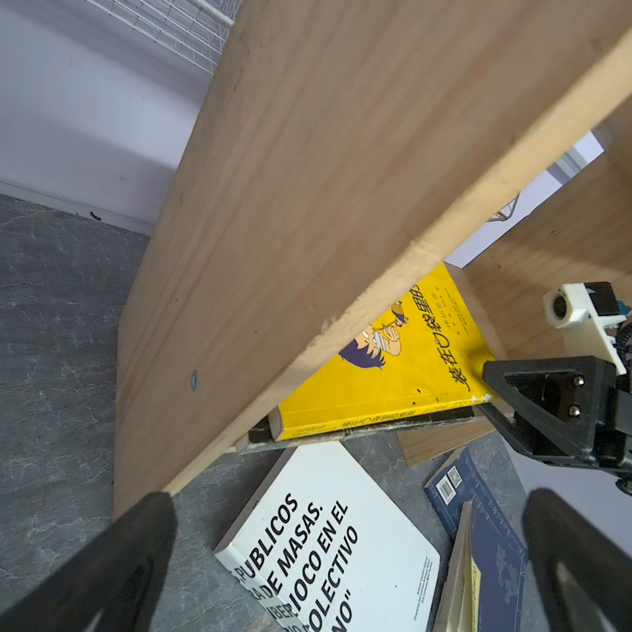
Prompt: If the next step is grabbing the yellow book at 407,369, which way, left or right in the camera image, should the gripper head?
Response: right

Prompt: If someone denied that the thick white book at 323,549 is nearer the camera than the yellow book at 407,369, would they be wrong or right?
Response: right

Prompt: Relative to the thick white book at 323,549, does the yellow book at 407,369 belong to the foreground or the background of the shot?
Response: the foreground

